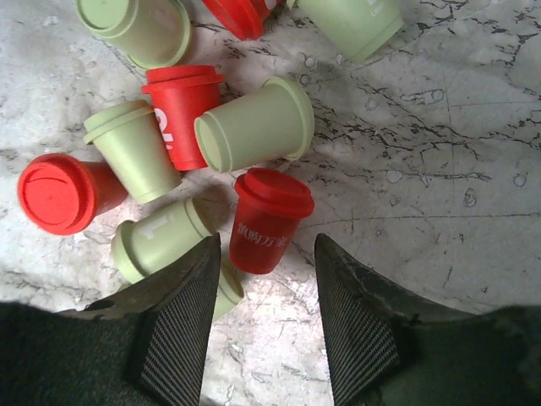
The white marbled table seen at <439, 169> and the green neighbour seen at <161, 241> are 13.2 cm apart.
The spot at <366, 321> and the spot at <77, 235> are 17.8 cm apart.
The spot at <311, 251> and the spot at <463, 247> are 7.3 cm apart.
